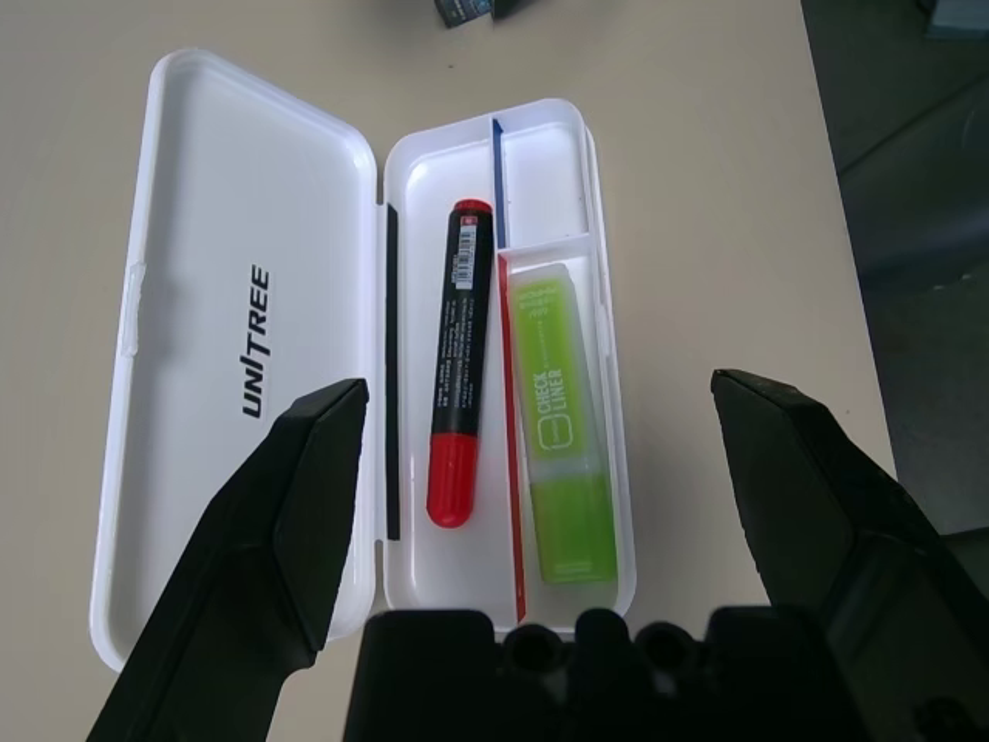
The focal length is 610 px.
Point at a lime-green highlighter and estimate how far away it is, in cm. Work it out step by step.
Pixel: (567, 472)
Edges: (541, 268), (581, 581)
Size in the image = √((581 − 541)² + (581 − 268)²) = 316 px
Actual size ≈ 11.5 cm
Distance from the camera = focal length × actual size / size in the image = 610 × 11.5 / 316 = 22.2 cm
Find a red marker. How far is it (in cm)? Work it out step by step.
Pixel: (455, 444)
Edges: (448, 528), (473, 199)
Size in the image = √((473 − 448)² + (528 − 199)²) = 330 px
Actual size ≈ 12.6 cm
Distance from the camera = focal length × actual size / size in the image = 610 × 12.6 / 330 = 23.3 cm
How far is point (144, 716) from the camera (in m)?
0.06
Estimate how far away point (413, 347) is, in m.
0.25
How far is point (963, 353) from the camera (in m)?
0.78
